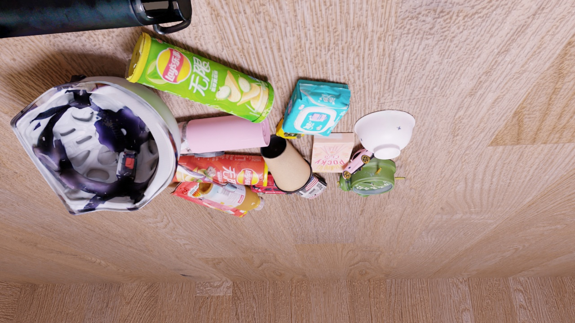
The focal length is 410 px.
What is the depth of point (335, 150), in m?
0.90
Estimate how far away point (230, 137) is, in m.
0.74
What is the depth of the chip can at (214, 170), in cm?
93.0
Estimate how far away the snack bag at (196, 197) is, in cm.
109.4
